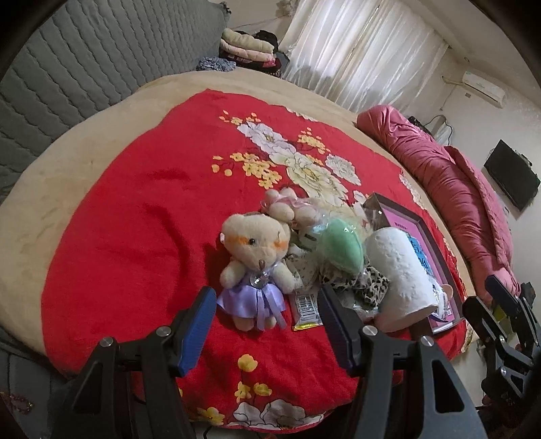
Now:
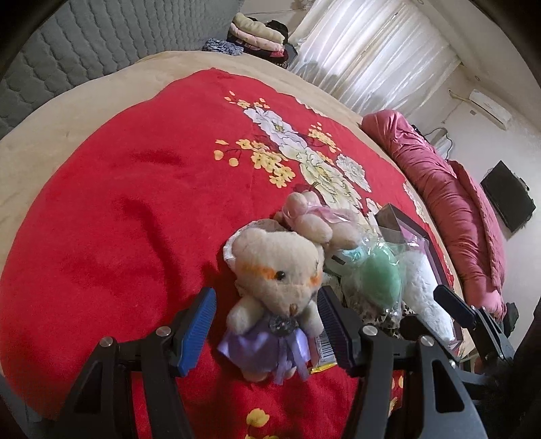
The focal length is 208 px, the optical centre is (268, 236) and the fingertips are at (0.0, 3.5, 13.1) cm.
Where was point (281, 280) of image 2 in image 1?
[252, 244]
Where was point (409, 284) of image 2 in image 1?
[383, 255]
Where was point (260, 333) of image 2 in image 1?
[243, 286]
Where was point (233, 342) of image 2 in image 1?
[225, 295]
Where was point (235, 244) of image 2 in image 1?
[224, 227]
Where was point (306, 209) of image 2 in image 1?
[276, 199]
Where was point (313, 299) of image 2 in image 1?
[281, 261]
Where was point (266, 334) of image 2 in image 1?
[247, 286]
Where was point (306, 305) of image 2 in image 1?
[273, 264]
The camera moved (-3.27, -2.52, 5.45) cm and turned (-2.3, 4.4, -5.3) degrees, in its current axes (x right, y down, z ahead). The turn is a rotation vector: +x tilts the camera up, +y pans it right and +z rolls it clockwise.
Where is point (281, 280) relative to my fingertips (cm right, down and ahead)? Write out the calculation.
In image 1: (252, 244)
Lens distortion: small
Corrected for the turn = (252, 244) rotated by (2.3, -4.4, 5.3) degrees = (236, 233)
Disparity in y = 233 − 280 = -47 px
Pixels from centre = 233 − 236 = -3 px
Depth = (focal length × move down − pixels from centre × move ahead) ÷ disparity = (208 × (-2.52) − (-3) × 5.45) ÷ (-47) = (-524.16 − (-16.35)) ÷ (-47) = -507.81 ÷ (-47) = 10.8 cm
Right of the camera = (x − centre x) × depth ÷ focal length = (281 − 268) × 10.8 ÷ 208 = 0.7 cm
Down from the camera = (y − centre y) × depth ÷ focal length = (280 − 236) × 10.8 ÷ 208 = 2.3 cm
Offset = (right, down, depth) − fingertips = (0.7, 2.3, 10.8) − (0.0, 3.5, 13.1) = (0.7, -1.2, -2.3) cm
Would the fingertips close on that exact spot? maybe
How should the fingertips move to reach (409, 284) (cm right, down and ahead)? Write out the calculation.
In image 1: (383, 255)
Lens distortion: too large to triangulate
Depth ≈ 18.8 cm
Right of the camera ≈ 15.7 cm
Down from the camera ≈ 5.3 cm
Offset = (right, down, depth) − fingertips = (15.7, 5.3, 18.8) − (0.0, 3.5, 13.1) = (15.7, 1.8, 5.7) cm
Would the fingertips close on that exact spot? no
